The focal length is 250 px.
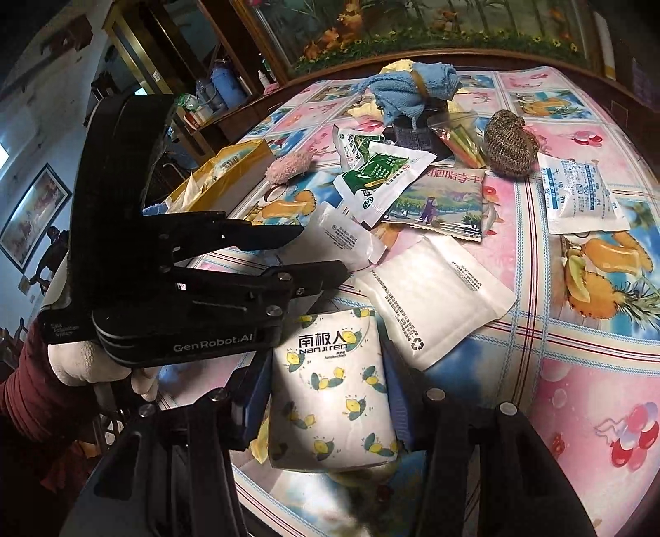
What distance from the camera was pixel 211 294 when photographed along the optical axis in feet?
0.356

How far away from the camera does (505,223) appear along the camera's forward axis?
0.470 ft

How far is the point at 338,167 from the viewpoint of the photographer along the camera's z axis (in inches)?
10.20

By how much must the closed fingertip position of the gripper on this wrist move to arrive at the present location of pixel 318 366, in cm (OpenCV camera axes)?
(-0.5, -0.1, -2.6)

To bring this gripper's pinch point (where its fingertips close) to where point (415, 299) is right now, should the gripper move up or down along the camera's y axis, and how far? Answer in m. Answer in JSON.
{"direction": "up", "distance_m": 0.026}

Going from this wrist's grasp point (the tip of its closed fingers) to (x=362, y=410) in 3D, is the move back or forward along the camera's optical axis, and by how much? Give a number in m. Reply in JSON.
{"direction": "back", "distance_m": 0.038}

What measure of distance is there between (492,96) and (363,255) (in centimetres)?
37.9

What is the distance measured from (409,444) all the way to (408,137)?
229mm

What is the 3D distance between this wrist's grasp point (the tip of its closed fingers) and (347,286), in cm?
5.0

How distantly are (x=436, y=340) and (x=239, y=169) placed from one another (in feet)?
0.946

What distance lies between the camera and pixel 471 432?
0.061 m

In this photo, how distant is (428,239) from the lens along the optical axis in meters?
0.161

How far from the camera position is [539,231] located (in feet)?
0.417

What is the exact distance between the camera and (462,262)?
0.141m

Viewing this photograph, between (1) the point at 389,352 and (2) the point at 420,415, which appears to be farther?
(1) the point at 389,352

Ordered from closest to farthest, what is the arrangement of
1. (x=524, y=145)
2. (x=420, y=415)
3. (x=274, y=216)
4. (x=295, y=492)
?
(x=420, y=415) → (x=295, y=492) → (x=524, y=145) → (x=274, y=216)

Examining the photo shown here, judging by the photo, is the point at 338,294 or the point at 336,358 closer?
the point at 336,358

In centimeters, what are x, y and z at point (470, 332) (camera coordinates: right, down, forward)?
(7.3, 2.6, 11.4)

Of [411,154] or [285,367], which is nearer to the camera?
[285,367]

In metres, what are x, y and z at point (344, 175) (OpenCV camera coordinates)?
(0.015, -0.091, 0.207)

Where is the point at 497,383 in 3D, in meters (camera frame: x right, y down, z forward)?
(0.083, 0.049, 0.096)

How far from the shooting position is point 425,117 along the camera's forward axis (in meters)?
0.176

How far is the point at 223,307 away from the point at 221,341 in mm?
14

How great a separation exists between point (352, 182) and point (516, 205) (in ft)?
0.440

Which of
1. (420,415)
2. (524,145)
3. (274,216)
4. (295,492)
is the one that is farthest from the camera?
(274,216)

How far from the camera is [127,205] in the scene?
6.2 cm

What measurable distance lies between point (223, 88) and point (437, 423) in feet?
6.573
